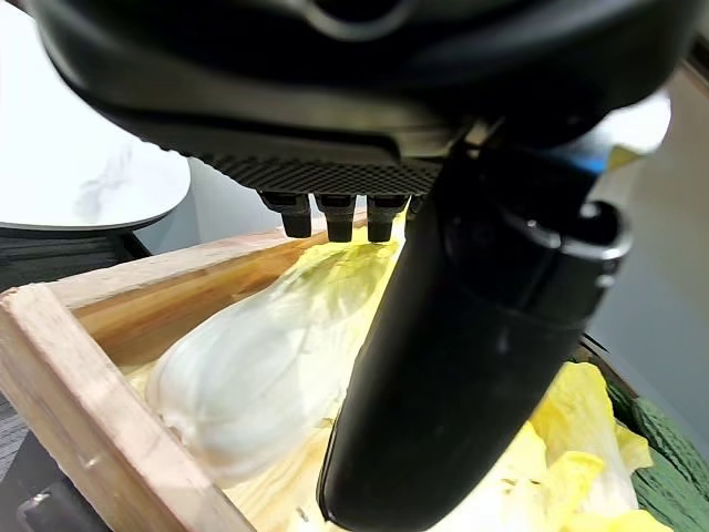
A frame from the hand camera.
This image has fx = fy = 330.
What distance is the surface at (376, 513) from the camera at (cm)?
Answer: 8.1 cm
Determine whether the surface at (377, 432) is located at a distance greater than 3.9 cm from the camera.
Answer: yes
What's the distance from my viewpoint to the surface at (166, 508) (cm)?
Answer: 11.0 cm
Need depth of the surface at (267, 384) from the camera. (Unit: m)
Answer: 0.159 m
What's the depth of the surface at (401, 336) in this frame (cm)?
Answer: 6.3 cm
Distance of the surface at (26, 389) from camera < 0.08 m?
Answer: no
